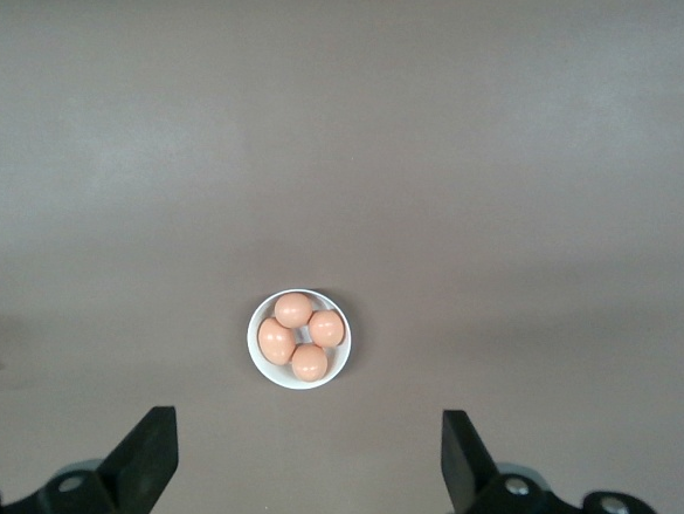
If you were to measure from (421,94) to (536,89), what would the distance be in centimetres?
13.1

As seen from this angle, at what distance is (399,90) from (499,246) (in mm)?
218

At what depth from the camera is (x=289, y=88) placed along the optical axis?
0.522 m

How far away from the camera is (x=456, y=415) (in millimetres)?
138

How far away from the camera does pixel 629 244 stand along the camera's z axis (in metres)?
0.537

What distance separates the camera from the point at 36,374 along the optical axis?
58.4cm

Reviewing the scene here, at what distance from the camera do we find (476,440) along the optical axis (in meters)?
0.126

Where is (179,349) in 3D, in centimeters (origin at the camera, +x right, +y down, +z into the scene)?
(-20.6, 11.7, 57.3)

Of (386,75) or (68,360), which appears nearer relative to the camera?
(386,75)

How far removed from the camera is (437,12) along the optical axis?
50.5cm

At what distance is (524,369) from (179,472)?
46.9cm

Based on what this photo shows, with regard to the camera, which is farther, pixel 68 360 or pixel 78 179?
pixel 68 360

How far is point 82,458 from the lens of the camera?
0.600 m

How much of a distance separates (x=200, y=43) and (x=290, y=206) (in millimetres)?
213

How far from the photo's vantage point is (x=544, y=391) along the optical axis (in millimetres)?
567

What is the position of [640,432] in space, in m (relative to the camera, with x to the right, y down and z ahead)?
(0.380, 0.224, 0.571)

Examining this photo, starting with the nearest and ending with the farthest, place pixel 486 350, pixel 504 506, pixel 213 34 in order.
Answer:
pixel 504 506 → pixel 213 34 → pixel 486 350

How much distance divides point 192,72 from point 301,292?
11.22 inches

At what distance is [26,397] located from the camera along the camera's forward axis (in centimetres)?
58.9

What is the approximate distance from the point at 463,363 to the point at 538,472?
0.179 m

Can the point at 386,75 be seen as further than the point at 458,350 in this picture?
No

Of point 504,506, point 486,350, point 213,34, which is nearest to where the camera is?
point 504,506

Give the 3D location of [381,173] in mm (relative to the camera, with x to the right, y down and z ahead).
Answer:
(47, -98, 534)
